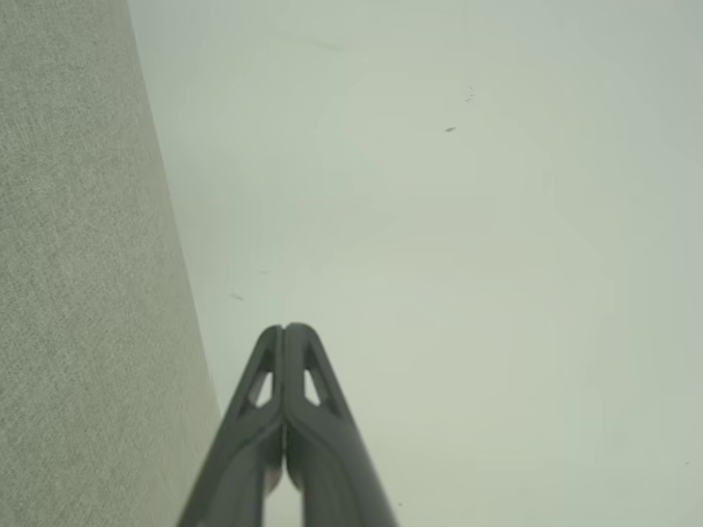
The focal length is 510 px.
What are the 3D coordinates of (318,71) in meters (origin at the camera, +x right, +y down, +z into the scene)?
(-0.033, -0.191, 0.530)

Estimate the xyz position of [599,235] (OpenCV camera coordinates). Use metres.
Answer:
(0.266, -0.028, 0.590)

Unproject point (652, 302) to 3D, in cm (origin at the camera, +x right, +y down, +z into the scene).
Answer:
(33.6, 4.6, 60.7)

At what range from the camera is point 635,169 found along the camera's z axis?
0.575 m

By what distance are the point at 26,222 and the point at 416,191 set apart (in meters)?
0.445

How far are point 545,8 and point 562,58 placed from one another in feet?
0.161

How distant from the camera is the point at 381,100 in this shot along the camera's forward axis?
1.795 feet

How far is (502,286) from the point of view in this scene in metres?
0.617

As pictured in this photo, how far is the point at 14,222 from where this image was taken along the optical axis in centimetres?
18.6

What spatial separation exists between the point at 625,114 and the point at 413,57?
0.222 metres

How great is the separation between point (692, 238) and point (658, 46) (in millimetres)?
198

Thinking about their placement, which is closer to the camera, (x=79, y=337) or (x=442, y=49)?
(x=79, y=337)

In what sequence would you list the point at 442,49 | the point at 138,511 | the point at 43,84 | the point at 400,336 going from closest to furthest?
the point at 43,84, the point at 138,511, the point at 442,49, the point at 400,336

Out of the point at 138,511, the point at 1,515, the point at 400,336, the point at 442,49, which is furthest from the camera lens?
the point at 400,336

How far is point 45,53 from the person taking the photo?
0.738 feet

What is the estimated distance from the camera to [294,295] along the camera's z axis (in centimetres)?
62.3

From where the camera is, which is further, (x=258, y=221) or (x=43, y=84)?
(x=258, y=221)

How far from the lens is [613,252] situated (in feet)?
1.939

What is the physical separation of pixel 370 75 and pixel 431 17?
0.242 ft

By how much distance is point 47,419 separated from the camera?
0.641 feet

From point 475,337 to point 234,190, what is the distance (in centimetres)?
33.2

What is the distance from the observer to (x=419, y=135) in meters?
0.563

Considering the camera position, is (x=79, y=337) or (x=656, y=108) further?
(x=656, y=108)
